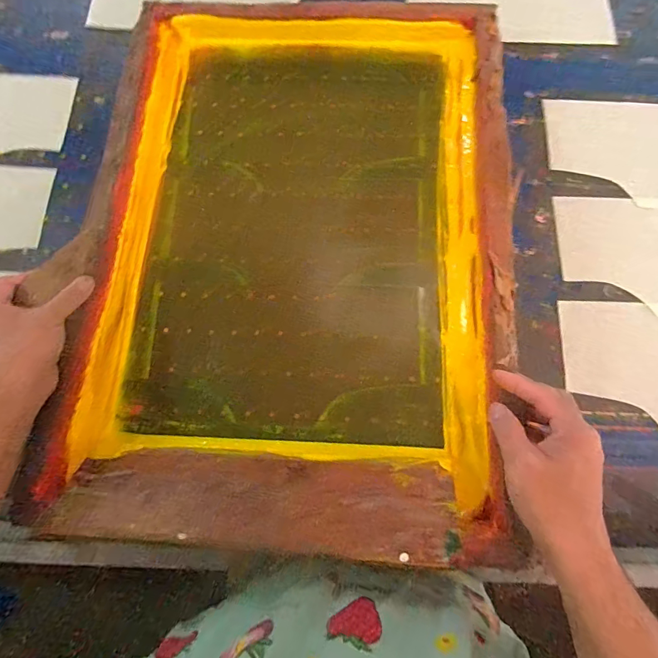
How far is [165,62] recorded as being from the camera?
0.56 meters

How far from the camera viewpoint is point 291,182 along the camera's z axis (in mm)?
544

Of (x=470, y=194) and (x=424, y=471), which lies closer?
(x=424, y=471)

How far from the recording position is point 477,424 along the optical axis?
438 mm

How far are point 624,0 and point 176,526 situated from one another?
970 mm

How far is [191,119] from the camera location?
0.57 meters

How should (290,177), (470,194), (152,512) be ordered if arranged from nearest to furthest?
(152,512)
(470,194)
(290,177)

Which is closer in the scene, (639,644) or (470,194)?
(639,644)

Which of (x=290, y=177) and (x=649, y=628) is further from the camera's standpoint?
(x=290, y=177)

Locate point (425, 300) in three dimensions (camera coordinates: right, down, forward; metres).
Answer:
(0.119, -0.036, 0.485)

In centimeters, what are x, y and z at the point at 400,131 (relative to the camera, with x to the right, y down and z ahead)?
(10.4, -28.5, 54.3)

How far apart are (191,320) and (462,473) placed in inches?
14.39

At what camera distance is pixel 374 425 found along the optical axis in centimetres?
46.6

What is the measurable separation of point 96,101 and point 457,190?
0.55 metres

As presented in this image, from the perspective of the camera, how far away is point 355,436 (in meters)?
0.47

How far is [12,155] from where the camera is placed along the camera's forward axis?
0.56m

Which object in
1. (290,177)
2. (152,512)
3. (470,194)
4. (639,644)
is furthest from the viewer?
(290,177)

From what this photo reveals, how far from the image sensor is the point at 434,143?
1.734 feet

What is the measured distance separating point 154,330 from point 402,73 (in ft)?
1.67

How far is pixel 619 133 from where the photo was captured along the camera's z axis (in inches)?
21.71

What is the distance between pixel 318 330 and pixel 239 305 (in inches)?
4.34

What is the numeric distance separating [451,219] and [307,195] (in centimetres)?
19.8

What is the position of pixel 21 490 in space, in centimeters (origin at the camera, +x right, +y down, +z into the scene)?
(-30.8, 16.0, 43.7)
